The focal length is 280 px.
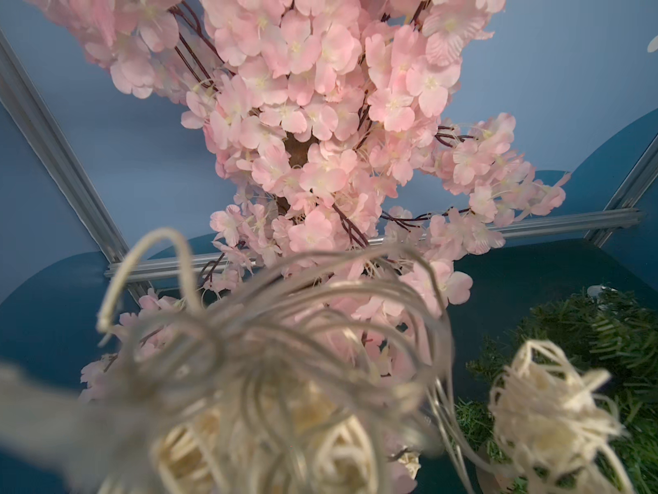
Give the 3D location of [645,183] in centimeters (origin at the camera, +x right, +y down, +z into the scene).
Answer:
(71.6, -13.4, 64.1)

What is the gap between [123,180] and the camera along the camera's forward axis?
495mm

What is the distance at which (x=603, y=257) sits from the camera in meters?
0.679

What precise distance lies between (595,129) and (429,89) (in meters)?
0.612

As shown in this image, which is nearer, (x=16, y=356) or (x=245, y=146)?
(x=245, y=146)

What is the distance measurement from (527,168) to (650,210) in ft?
2.071

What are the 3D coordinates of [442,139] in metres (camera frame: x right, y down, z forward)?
(0.120, -0.105, 0.302)

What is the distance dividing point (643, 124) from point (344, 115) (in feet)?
2.442

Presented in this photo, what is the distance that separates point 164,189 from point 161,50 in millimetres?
386

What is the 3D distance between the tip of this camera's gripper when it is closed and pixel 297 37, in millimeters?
216

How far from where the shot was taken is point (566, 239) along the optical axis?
725 millimetres

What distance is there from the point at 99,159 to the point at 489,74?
2.211ft

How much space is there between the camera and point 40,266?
1.436 ft

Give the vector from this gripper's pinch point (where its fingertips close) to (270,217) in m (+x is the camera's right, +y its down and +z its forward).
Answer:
(-0.057, -0.082, 0.182)

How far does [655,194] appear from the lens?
63.0 centimetres

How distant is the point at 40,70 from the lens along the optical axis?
1.283ft

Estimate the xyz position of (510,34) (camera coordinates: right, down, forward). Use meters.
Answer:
(0.289, -0.315, 0.465)

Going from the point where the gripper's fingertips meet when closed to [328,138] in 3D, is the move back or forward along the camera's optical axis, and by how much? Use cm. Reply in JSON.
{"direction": "forward", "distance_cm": 14.7}

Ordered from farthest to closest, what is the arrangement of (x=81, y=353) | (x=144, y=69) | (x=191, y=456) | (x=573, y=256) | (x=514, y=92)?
1. (x=573, y=256)
2. (x=514, y=92)
3. (x=81, y=353)
4. (x=144, y=69)
5. (x=191, y=456)

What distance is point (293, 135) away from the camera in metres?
0.241

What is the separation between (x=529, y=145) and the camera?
1.933ft

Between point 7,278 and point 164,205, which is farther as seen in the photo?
point 164,205

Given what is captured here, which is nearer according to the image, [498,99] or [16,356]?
[16,356]

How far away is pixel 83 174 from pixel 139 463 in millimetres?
577

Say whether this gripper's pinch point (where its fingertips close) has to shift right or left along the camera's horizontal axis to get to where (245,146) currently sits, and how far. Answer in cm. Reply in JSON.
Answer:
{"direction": "left", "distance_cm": 6.8}

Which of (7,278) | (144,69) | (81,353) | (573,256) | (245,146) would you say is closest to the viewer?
(144,69)

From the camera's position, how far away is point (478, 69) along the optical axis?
1.602ft
